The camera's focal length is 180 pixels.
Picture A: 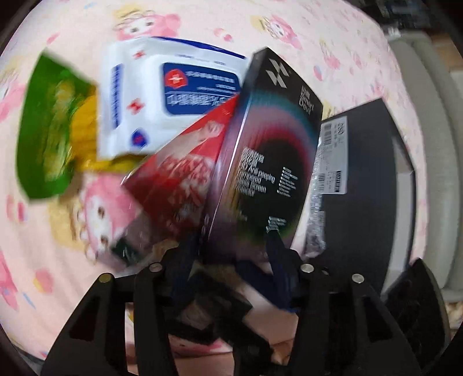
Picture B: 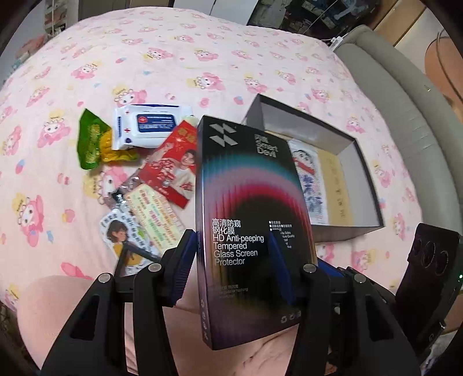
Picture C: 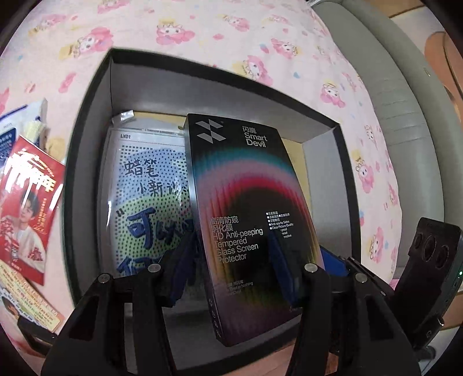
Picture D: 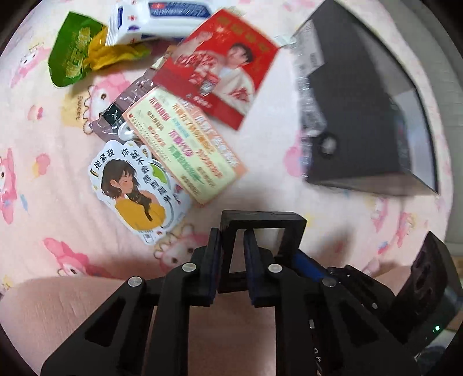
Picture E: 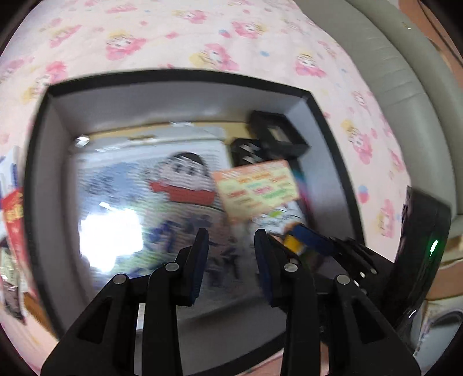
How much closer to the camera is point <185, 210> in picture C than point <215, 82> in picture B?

0.301 m

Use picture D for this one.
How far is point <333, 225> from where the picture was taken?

about 0.204 m

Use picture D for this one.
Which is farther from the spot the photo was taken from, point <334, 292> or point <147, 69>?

point <147, 69>

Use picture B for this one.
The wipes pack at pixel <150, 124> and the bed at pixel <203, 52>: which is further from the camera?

the bed

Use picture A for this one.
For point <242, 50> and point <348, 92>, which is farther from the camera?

point <348, 92>

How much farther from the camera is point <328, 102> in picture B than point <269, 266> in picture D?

0.508 m

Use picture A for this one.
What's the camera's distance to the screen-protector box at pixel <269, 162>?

about 0.140 m

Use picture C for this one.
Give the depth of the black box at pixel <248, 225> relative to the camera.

about 0.114 m

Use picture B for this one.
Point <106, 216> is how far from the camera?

about 0.234 m

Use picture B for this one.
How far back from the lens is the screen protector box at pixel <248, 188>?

about 0.126 m

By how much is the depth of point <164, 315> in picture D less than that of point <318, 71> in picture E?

0.308 m

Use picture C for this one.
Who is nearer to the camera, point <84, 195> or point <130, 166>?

point <84, 195>

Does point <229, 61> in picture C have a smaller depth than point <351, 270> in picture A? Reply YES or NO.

NO

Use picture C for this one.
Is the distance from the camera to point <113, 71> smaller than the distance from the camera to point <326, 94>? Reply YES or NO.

YES

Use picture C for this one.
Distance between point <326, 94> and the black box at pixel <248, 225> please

about 0.391 m

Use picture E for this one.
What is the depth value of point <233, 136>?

about 0.236 m

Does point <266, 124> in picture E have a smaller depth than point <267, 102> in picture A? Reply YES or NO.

NO

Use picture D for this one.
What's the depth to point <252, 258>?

about 0.092 m

